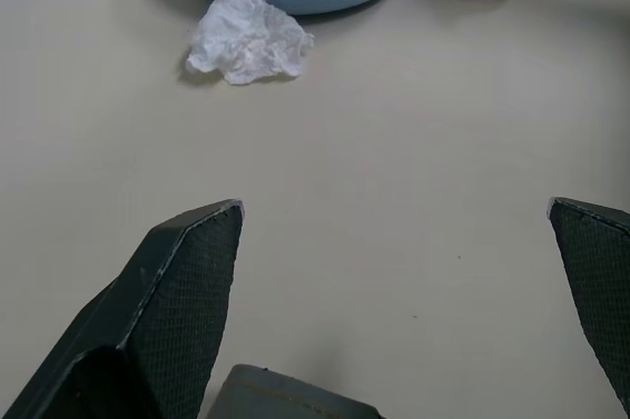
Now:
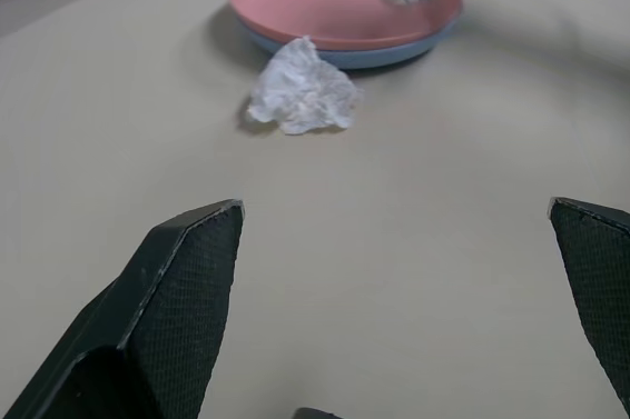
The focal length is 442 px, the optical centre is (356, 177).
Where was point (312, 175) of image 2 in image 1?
[259, 126]
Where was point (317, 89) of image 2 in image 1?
[265, 36]
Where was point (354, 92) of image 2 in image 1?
[304, 38]
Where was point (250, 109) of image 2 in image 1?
[191, 58]
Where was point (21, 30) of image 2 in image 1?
out of view
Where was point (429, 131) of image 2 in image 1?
[384, 77]
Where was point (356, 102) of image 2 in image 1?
[307, 49]
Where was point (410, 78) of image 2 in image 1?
[364, 23]
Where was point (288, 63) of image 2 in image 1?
[230, 7]
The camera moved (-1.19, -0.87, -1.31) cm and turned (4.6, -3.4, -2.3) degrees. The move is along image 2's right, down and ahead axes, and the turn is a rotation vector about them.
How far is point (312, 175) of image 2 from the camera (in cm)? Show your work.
Same point in image 1: (259, 126)
Lens distortion: small
Without the rotation = (259, 126) rotated by (-4.6, 3.4, 2.3) degrees = (288, 159)
Parallax in x = 288 - 312 = -24 px
Pixels from centre = 288 - 356 = -68 px
Depth = (focal length × move right - pixels from centre × move ahead) / parallax = (442 × (-1.19) - (-68) × (-1.31)) / (-24) = (-525.98 - 89.08) / (-24) = -615.06 / (-24) = 25.6 cm
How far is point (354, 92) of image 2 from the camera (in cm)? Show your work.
Same point in image 1: (304, 38)
Lens distortion: small
Without the rotation = (304, 38) rotated by (-4.6, 3.4, 2.3) degrees = (336, 75)
Parallax in x = 336 - 354 = -18 px
Pixels from centre = 336 - 356 = -20 px
Depth = (focal length × move right - pixels from centre × move ahead) / parallax = (442 × (-1.19) - (-20) × (-1.31)) / (-18) = (-525.98 - 26.2) / (-18) = -552.18 / (-18) = 30.7 cm
